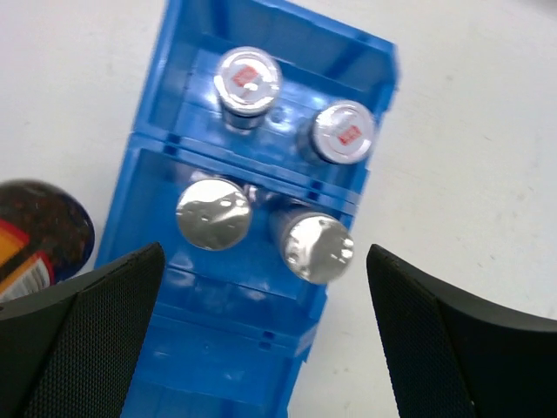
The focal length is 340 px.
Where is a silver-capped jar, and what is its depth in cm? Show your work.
Position in the image: (248, 77)
Edge pixels: (216, 71), (273, 102)
Span in pixels = √((273 − 216)² + (102 − 71)²) = 65 px
True span ≈ 5.9 cm
Depth = focal length × true span / span in pixels = 340 × 5.9 / 65 = 30.9 cm
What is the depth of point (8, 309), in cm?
8.1
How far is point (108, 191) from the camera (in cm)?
40.1
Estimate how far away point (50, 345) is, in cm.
7.8
